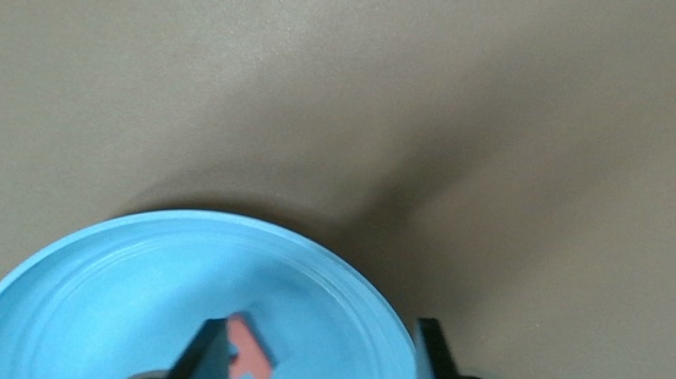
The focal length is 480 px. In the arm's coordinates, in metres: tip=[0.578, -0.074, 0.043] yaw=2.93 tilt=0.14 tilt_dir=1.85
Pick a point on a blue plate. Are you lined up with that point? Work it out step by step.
Blue plate: at (101, 308)
Where the gripper would land: (321, 290)
Error right in the picture ≈ -0.095 m
Error up in the picture ≈ -0.007 m
Picture right, in the arm's axes = (cos(yaw), sin(yaw)) = (cos(2.93), sin(2.93)) = (-0.978, 0.210)
Picture up, in the arm's axes = (-sin(yaw), cos(yaw)) = (-0.210, -0.978)
Move = error right × picture right + error up × picture up = -0.095 × (-0.978, 0.210) + (-0.007) × (-0.210, -0.978) = (0.094, -0.013) m
New position = tip + move = (0.578, -0.074) + (0.094, -0.013) = (0.672, -0.087) m
Distance to move = √(0.094² + (-0.013)²) = 0.095 m
Lined up (within 0.02 m)? 0.095 ≥ 0.02, so no
